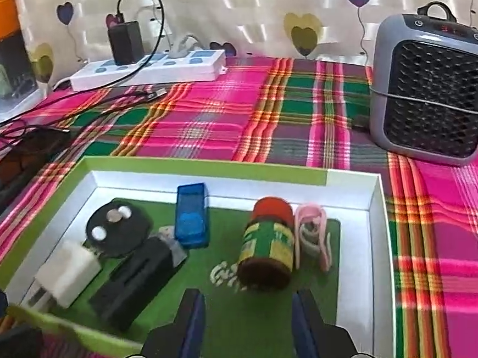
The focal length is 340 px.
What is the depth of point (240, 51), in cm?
51.9
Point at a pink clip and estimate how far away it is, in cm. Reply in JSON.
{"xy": [316, 233], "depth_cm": 21.4}
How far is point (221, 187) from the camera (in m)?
0.257
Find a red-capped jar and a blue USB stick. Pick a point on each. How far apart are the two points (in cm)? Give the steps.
Red-capped jar: pixel (268, 244), depth ≈ 18.9 cm
Blue USB stick: pixel (191, 214), depth ≈ 23.3 cm
Difference across the image ≈ 5.3 cm
Depth difference = 23.3 - 18.9 = 4.4 cm
Total distance = sqrt(difference across the image^2 + depth difference^2) = sqrt(5.3^2 + 4.4^2) = 6.9 cm
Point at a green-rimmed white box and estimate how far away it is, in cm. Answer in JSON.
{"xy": [379, 241], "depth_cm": 20.0}
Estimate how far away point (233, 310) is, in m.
0.195
